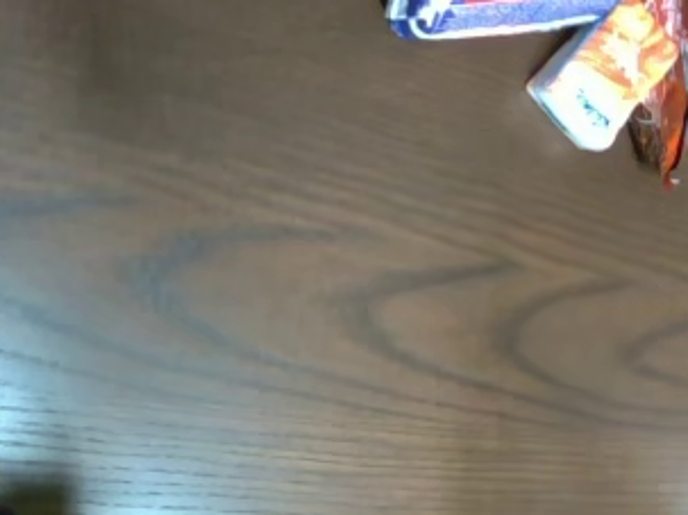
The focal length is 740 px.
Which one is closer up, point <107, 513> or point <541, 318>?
Point <107, 513>

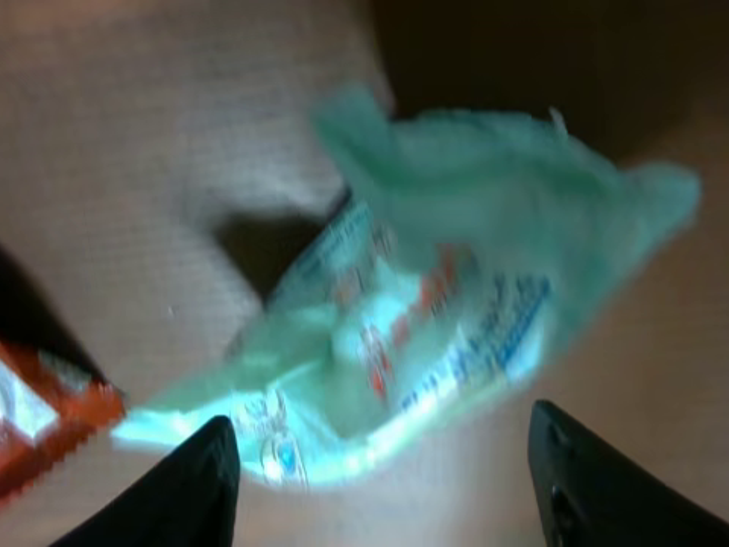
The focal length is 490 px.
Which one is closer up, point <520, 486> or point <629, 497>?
Point <629, 497>

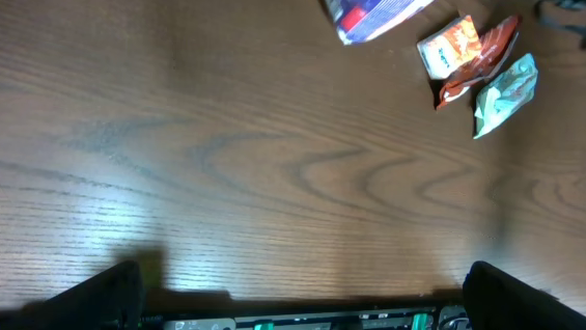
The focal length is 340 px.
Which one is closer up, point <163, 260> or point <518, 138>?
Point <163, 260>

